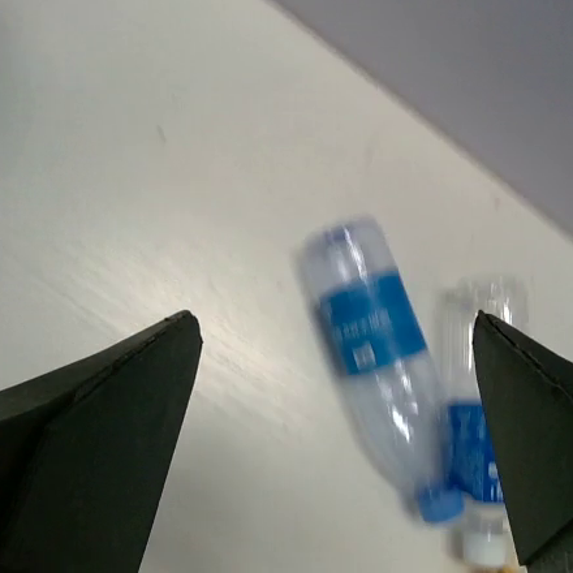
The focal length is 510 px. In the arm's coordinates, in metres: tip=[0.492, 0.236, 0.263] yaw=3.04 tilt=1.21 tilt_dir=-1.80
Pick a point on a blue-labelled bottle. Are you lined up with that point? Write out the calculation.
Blue-labelled bottle: at (410, 413)
Going straight down, the gripper lands at: (244, 383)
Error right in the picture ≈ 0.131 m
Error up in the picture ≈ -0.019 m
Picture right, in the arm's axes = (cos(yaw), sin(yaw)) = (cos(3.04), sin(3.04)) = (-0.995, 0.101)
Picture up, in the arm's axes = (-sin(yaw), cos(yaw)) = (-0.101, -0.995)
Move = error right · picture right + error up · picture up = 0.131 · (-0.995, 0.101) + (-0.019) · (-0.101, -0.995) = (-0.128, 0.032) m
Goal = tip + move = (0.492, 0.236) + (-0.128, 0.032) = (0.364, 0.268) m
Distance to move = √((-0.128)² + 0.032²) = 0.132 m
Lined up (within 0.02 m)? 0.132 ≥ 0.02, so no
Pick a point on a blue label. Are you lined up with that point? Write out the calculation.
Blue label: at (370, 319)
Going straight down, the gripper lands at: (244, 383)
Error right in the picture ≈ 0.075 m
Error up in the picture ≈ 0.041 m
Picture right, in the arm's axes = (cos(yaw), sin(yaw)) = (cos(3.04), sin(3.04)) = (-0.995, 0.101)
Picture up, in the arm's axes = (-sin(yaw), cos(yaw)) = (-0.101, -0.995)
Move = error right · picture right + error up · picture up = 0.075 · (-0.995, 0.101) + 0.041 · (-0.101, -0.995) = (-0.079, -0.033) m
Goal = tip + move = (0.492, 0.236) + (-0.079, -0.033) = (0.413, 0.203) m
Distance to move = √((-0.079)² + (-0.033)²) = 0.086 m
Lined up (within 0.02 m)? 0.086 ≥ 0.02, so no
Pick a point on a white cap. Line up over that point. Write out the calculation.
White cap: at (482, 547)
Going straight down, the gripper lands at: (244, 383)
Error right in the picture ≈ 0.174 m
Error up in the picture ≈ -0.113 m
Picture right, in the arm's axes = (cos(yaw), sin(yaw)) = (cos(3.04), sin(3.04)) = (-0.995, 0.101)
Picture up, in the arm's axes = (-sin(yaw), cos(yaw)) = (-0.101, -0.995)
Move = error right · picture right + error up · picture up = 0.174 · (-0.995, 0.101) + (-0.113) · (-0.101, -0.995) = (-0.162, 0.130) m
Goal = tip + move = (0.492, 0.236) + (-0.162, 0.130) = (0.330, 0.366) m
Distance to move = √((-0.162)² + 0.130²) = 0.208 m
Already lined up (within 0.02 m)? 0.208 ≥ 0.02, so no
